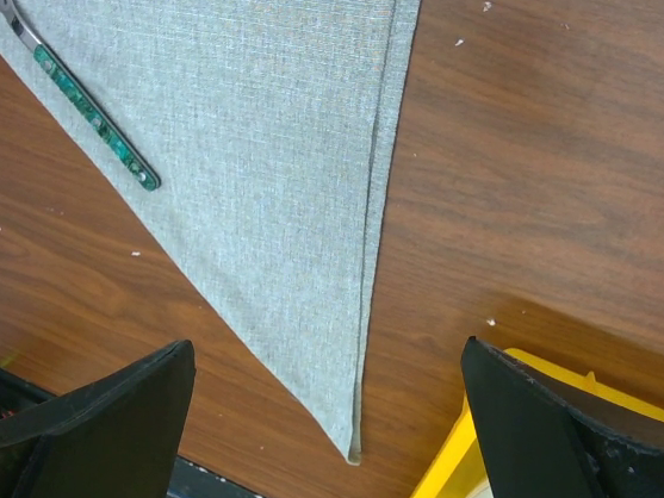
* **forward reach from the fingertips to the spoon at x=90, y=116:** 0.213 m.
* **the spoon at x=90, y=116 lateral side relative to the gripper:** Left.
